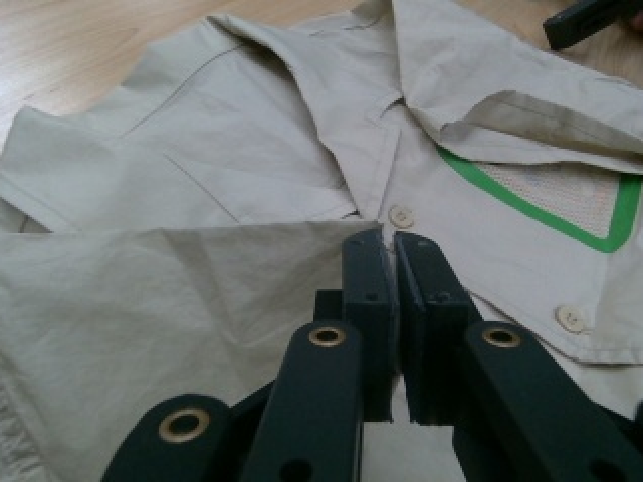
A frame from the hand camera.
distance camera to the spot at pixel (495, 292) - 16.1 centimeters
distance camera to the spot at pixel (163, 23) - 25.9 centimeters
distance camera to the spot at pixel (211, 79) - 21.3 centimeters
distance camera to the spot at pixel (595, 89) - 23.2 centimeters
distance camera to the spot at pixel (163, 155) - 16.6 centimeters
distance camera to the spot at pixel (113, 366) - 11.7 centimeters
